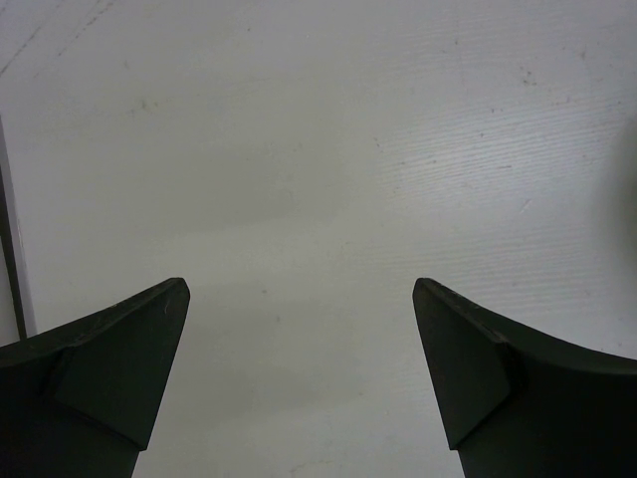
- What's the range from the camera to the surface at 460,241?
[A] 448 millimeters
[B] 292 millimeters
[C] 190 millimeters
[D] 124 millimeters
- B
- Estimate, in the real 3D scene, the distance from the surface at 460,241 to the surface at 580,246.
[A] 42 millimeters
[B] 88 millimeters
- B
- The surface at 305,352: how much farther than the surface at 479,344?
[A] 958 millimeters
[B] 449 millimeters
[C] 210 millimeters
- C
